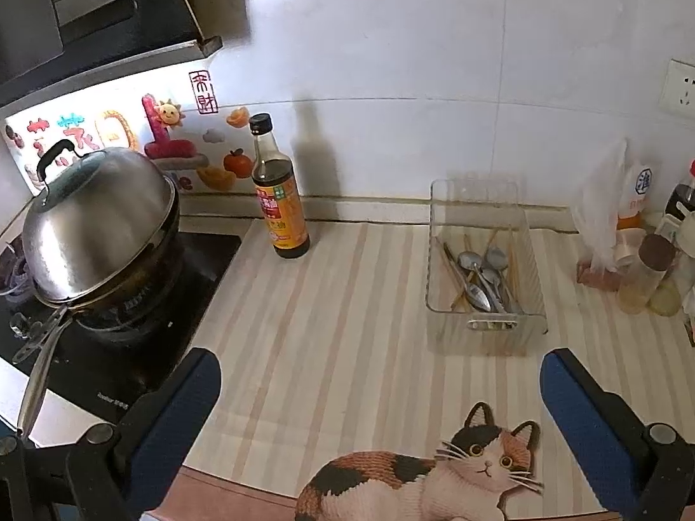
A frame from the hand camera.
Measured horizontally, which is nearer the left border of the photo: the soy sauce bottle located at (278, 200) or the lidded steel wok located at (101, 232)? the lidded steel wok
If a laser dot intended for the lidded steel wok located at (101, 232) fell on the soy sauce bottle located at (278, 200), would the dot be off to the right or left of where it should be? right
